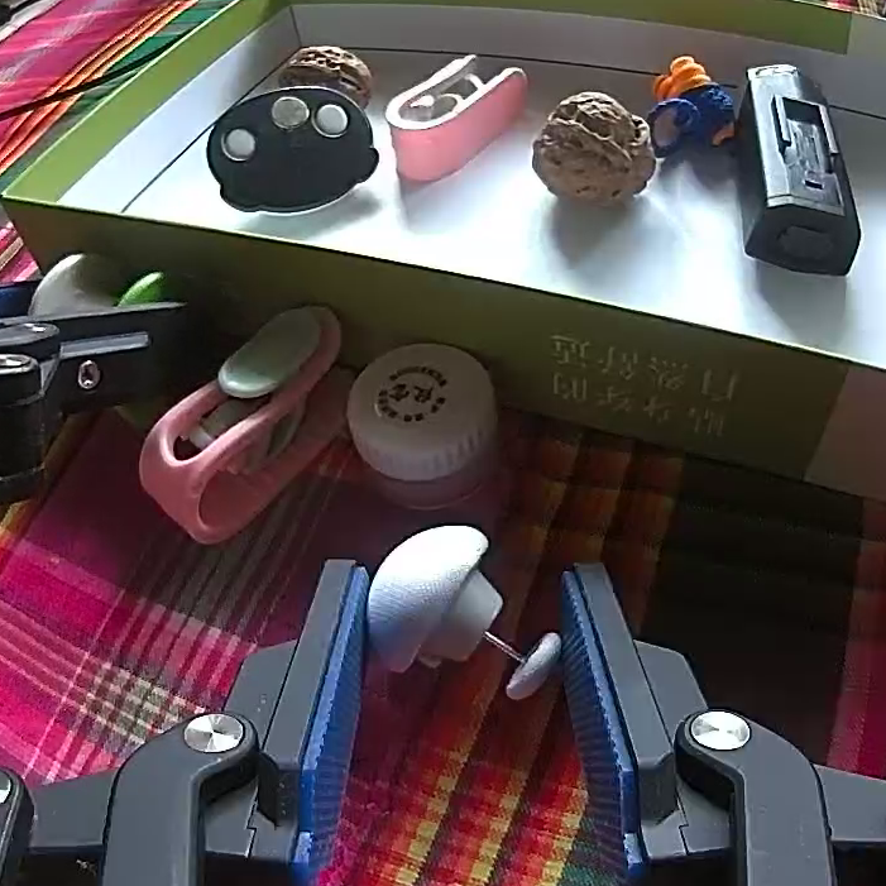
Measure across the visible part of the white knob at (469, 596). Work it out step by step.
True span: about 2.0 cm
Edges: (455, 660), (483, 534)
Span in pixels = sqrt((483 - 455)^2 + (660 - 534)^2) = 129 px
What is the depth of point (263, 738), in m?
0.078
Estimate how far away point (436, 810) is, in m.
0.109
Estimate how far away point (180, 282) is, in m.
0.168
